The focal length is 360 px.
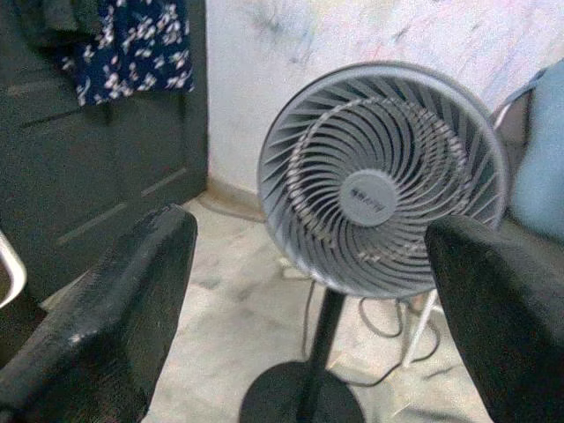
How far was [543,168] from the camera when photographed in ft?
2.690

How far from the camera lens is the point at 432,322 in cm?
106.0

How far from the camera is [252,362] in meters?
0.920

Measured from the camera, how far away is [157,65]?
1.029 m

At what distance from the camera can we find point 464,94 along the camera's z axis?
1.062ft

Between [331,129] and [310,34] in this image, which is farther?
[310,34]

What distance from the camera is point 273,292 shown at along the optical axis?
111.7cm

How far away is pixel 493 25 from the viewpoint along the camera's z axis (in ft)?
2.858

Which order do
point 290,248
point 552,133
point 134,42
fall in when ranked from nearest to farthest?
point 290,248 < point 552,133 < point 134,42

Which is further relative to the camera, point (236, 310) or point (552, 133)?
point (236, 310)

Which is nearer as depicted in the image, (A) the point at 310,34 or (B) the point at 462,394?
(B) the point at 462,394

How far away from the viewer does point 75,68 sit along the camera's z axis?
84.4cm

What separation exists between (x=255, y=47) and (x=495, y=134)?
1016mm

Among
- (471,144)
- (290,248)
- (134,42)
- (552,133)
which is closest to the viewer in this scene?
(471,144)

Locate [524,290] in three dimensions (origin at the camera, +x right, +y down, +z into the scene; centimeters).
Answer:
(4.3, 1.4, 6.4)

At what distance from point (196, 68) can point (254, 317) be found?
863 mm

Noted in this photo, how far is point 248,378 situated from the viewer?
88.8 cm

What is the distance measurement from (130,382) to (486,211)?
353 millimetres

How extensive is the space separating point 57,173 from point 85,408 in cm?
103.7

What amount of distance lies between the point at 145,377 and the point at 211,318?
3.282 feet

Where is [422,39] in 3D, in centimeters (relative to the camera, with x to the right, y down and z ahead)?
(37.6, -45.4, 95.3)

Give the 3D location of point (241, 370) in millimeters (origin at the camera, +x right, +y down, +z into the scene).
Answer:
(-100, 405, 901)

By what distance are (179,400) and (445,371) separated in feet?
2.204
